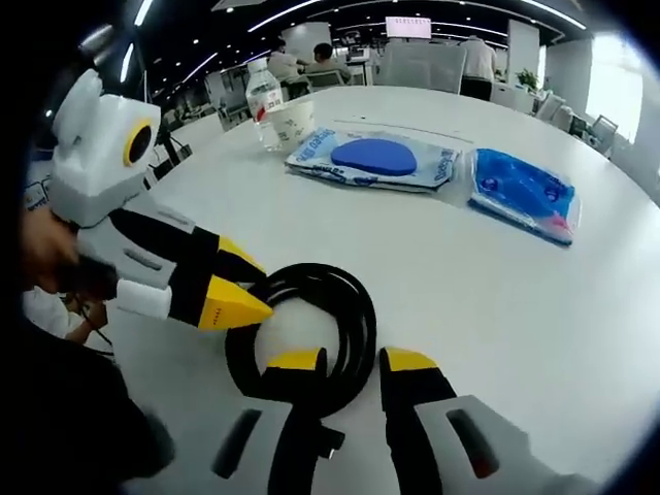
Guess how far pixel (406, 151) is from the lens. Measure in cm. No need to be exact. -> About 27 cm
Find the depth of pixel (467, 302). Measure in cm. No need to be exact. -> About 14 cm
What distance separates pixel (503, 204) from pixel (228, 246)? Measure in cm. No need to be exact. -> About 26 cm
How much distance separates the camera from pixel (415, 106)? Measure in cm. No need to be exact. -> About 49 cm
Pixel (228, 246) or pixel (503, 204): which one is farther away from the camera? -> Pixel (503, 204)
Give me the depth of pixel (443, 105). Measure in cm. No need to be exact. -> About 51 cm
